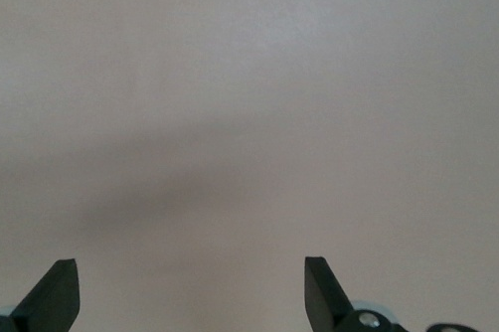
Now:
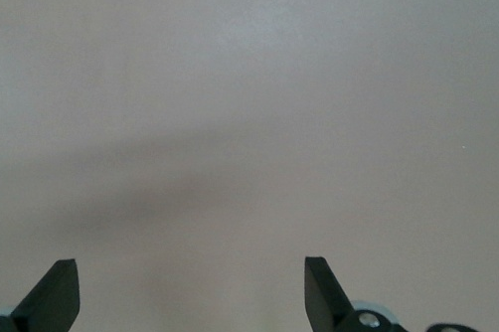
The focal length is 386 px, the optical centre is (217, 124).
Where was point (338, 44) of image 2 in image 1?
[392, 48]
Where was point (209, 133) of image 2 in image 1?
[251, 148]
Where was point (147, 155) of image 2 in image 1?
[185, 172]
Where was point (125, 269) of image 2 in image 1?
[163, 292]
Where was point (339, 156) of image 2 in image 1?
[393, 170]
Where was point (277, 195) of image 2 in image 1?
[326, 213]
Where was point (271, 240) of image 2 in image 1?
hidden
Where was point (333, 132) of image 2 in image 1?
[387, 144]
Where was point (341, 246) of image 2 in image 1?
[396, 266]
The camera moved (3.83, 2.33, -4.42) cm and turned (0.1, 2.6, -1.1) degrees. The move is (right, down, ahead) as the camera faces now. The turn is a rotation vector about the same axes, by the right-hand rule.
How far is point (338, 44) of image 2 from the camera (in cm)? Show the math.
Same point in image 1: (392, 48)
Lens distortion: small
Without the rotation = (392, 48) rotated by (-0.1, -2.6, 1.1) degrees = (373, 53)
Disparity in x = 373 - 338 = 35 px
Pixels from centre = 373 - 217 = 156 px
Depth = (focal length * move right - pixels from centre * move ahead) / disparity = (386 * 3.83 - 156 * (-4.42)) / 35 = (1478.38 - (-689.52)) / 35 = 2167.9 / 35 = 61.9 cm
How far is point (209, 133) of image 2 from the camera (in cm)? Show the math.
Same point in image 1: (251, 148)
Lens distortion: small
Without the rotation = (251, 148) rotated by (-0.1, -2.6, 1.1) degrees = (233, 149)
Disparity in x = 233 - 209 = 24 px
Pixels from centre = 233 - 217 = 16 px
Depth = (focal length * move right - pixels from centre * move ahead) / disparity = (386 * 3.83 - 16 * (-4.42)) / 24 = (1478.38 - (-70.72)) / 24 = 1549.1 / 24 = 64.5 cm
